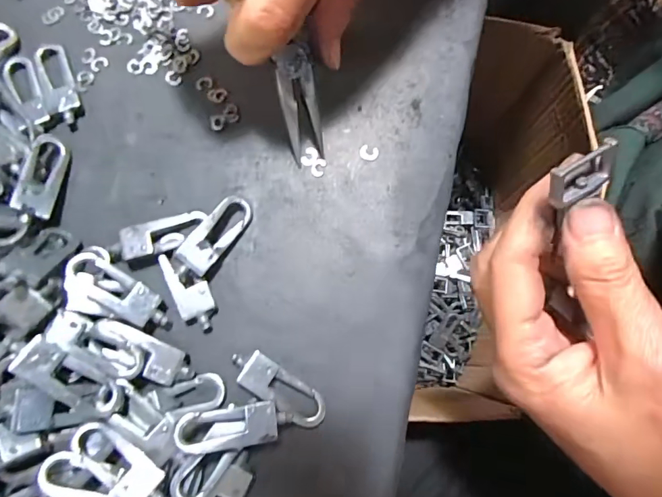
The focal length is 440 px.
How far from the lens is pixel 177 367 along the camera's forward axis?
179 mm

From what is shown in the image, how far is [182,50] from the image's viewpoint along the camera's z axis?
0.699ft

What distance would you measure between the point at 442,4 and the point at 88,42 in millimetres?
176

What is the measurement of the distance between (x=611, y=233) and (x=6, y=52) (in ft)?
0.888

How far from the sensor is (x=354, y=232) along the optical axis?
0.201 metres

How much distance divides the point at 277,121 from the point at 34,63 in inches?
4.66

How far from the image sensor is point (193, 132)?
0.206 m

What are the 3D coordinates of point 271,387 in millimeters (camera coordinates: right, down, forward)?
(-25, 58, 183)

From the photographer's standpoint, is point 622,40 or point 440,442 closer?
point 440,442

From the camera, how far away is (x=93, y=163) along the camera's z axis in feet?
0.667

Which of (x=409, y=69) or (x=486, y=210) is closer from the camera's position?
(x=409, y=69)

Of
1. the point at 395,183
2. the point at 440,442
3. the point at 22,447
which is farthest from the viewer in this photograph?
the point at 440,442

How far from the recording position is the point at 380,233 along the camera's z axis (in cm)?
20.0

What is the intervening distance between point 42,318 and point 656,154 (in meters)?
0.354

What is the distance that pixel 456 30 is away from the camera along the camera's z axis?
0.222 m

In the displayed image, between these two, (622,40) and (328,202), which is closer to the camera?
(328,202)

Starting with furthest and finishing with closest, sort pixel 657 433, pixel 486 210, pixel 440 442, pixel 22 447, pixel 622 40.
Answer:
pixel 486 210 → pixel 622 40 → pixel 440 442 → pixel 22 447 → pixel 657 433

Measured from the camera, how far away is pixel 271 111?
209mm

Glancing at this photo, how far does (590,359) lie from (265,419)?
0.122 metres

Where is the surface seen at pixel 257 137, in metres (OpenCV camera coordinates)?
(-0.034, -0.052, 0.207)

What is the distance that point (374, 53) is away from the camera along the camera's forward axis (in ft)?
0.718

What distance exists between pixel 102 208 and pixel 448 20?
0.191m

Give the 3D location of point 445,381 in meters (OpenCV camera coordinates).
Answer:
(0.119, 0.138, 0.456)
